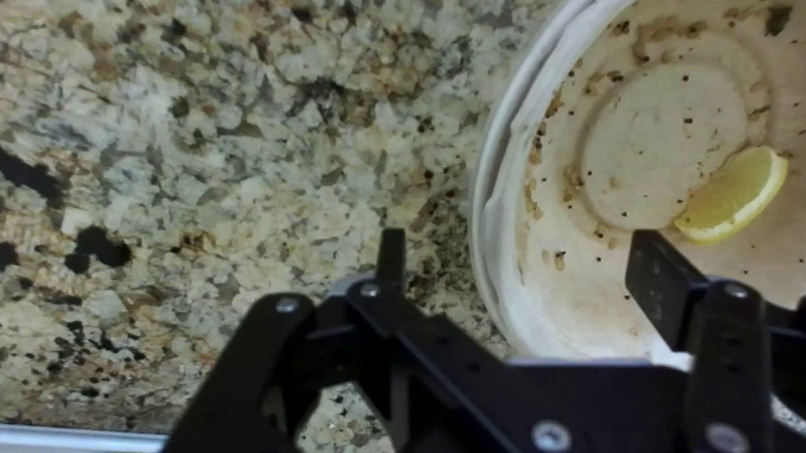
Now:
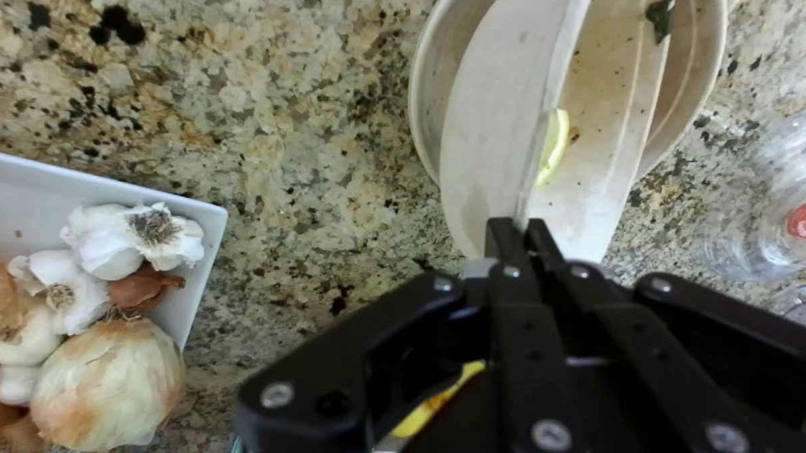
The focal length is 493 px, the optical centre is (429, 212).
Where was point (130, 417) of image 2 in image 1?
out of view
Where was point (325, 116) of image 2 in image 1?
hidden
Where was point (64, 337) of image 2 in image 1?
out of view
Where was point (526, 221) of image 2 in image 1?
moved
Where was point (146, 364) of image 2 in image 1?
out of view
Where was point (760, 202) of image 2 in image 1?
out of view
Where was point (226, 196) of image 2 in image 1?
hidden
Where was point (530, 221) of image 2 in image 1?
moved
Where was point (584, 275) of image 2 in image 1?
on the gripper
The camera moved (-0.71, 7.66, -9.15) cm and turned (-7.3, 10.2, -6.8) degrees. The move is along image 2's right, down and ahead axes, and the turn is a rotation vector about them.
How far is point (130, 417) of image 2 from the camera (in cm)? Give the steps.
Match in image 1: out of view, so can't triangulate
Depth by eye ≈ 32.0 cm
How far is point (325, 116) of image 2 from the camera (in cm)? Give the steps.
Match in image 1: hidden, so can't triangulate
Depth by eye ≈ 34.0 cm
